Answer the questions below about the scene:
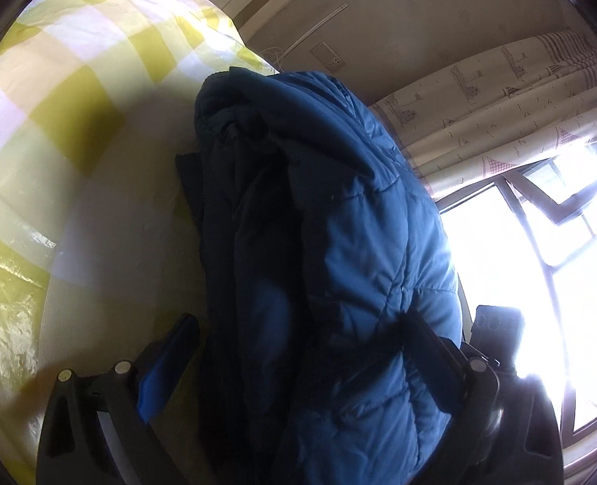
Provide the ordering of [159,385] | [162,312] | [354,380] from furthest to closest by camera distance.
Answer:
[162,312], [354,380], [159,385]

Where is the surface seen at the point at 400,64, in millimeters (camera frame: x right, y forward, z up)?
(528, 935, 928)

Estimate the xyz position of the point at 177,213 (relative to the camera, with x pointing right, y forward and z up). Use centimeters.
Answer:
(-7.6, 14.0, 1.8)

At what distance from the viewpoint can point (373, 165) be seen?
9.3cm

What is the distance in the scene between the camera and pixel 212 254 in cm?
11.9

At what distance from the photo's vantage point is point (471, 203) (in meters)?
1.02

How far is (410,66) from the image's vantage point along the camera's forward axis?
0.94 meters

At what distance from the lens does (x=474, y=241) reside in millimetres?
971

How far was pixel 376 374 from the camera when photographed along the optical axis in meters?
0.09

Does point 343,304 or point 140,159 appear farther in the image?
point 140,159

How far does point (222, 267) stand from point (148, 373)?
0.211 feet

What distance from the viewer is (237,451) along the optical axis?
9.1cm

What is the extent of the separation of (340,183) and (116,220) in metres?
0.12

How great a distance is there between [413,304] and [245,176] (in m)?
0.10

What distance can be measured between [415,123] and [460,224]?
557mm

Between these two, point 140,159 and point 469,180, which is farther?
point 469,180

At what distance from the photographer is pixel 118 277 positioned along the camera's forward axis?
0.315 ft

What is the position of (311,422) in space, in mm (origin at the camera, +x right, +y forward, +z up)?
(5, 79, -73)

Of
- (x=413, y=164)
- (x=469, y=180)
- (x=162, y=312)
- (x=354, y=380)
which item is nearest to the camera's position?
(x=354, y=380)

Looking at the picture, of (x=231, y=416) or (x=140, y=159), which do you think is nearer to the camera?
(x=231, y=416)

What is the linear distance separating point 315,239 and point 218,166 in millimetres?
68

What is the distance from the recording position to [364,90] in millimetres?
1089

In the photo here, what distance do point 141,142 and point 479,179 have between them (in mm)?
927
